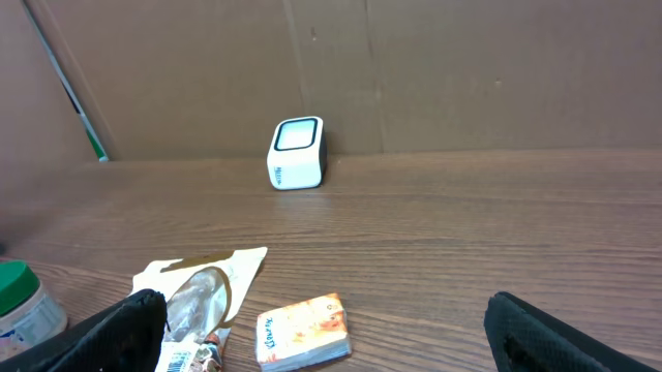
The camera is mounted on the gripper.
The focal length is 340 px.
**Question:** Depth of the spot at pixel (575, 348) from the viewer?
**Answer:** ~6.2 centimetres.

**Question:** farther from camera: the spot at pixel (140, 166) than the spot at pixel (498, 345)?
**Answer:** Yep.

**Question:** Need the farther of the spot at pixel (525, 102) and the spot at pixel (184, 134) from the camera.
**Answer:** The spot at pixel (184, 134).

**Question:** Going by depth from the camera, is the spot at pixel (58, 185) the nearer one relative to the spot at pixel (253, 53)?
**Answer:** Nope.

